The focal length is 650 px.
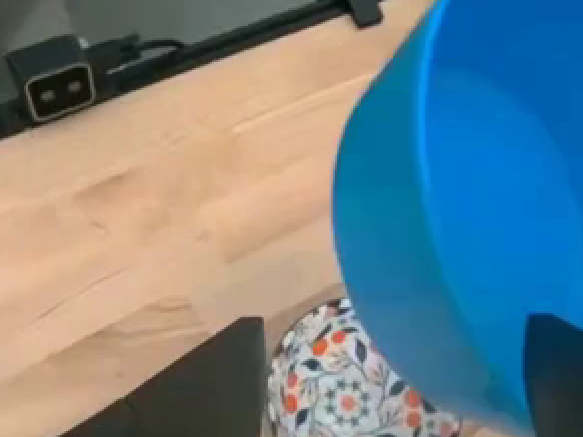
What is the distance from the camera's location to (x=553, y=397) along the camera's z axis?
9.1 centimetres

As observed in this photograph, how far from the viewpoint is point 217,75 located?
50.9 cm

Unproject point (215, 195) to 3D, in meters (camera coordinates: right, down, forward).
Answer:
(-0.053, -0.016, 0.470)

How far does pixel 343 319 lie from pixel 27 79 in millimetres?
251

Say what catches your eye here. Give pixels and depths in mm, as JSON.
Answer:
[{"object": "blue bowl", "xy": [545, 197], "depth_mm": 184}]

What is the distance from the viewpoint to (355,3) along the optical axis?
556 millimetres

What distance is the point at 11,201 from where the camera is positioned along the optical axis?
442 millimetres

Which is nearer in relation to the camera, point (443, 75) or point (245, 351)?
point (245, 351)

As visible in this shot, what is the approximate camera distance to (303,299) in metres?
0.45

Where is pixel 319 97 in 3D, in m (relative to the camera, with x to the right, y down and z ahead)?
(0.023, -0.097, 0.520)

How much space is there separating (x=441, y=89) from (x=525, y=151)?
34 mm

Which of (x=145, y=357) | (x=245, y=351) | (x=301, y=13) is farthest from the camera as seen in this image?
(x=301, y=13)

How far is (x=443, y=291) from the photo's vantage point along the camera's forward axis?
11.1 centimetres

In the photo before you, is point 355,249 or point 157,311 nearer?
point 355,249

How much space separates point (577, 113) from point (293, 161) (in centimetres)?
32.2

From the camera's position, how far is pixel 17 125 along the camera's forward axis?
0.46m

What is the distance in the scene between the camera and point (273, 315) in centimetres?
44.4

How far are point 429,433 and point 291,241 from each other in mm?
162
